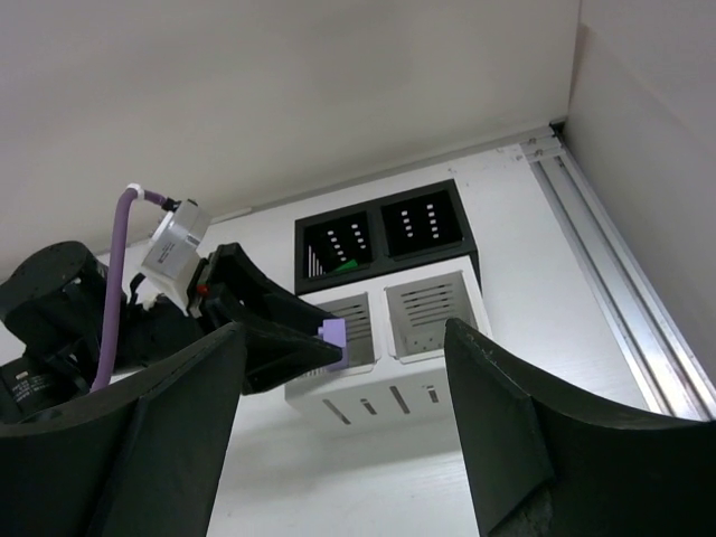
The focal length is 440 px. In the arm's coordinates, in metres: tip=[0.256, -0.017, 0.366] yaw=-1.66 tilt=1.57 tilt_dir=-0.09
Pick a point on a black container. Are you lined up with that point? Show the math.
Black container: pixel (414, 228)
Going straight down, the gripper lands at: (459, 522)
Gap right in the picture ~ 0.001 m
Gap up in the picture ~ 0.290 m
Picture right, in the arm's axes = (cos(yaw), sin(yaw)) = (cos(-1.66), sin(-1.66)) = (-0.089, -0.996)
Picture up, in the arm's axes = (-sin(yaw), cos(yaw)) = (0.996, -0.089)
Move = gap right * picture right + gap up * picture up = 0.001 * (-0.089, -0.996) + 0.290 * (0.996, -0.089) = (0.289, -0.027) m
New position = tip + move = (0.256, -0.017) + (0.289, -0.027) = (0.545, -0.044) m
Length of the move = sqrt(0.289**2 + (-0.027)**2) = 0.290 m
Lined up (within 0.02 m)? 0.290 >= 0.02, so no
